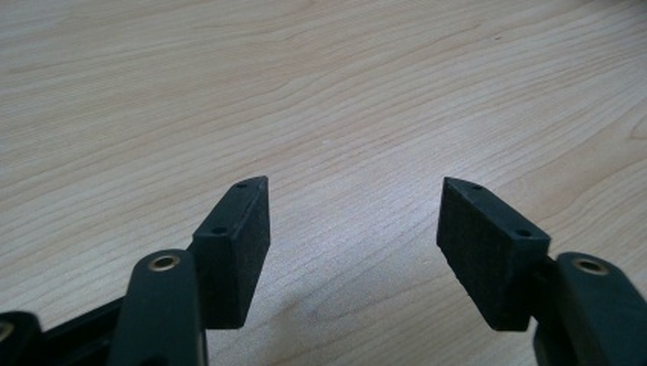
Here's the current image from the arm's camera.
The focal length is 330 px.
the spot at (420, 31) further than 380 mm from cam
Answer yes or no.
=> No.
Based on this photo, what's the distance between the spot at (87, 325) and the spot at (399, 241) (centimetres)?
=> That's roughly 10.8 cm.
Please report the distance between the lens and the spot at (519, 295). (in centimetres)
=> Its depth is about 7.1 cm.
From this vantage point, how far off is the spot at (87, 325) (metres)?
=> 0.060 m from the camera.
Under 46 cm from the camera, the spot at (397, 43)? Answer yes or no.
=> Yes.
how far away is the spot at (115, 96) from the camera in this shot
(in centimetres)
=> It's 19.5 cm away.
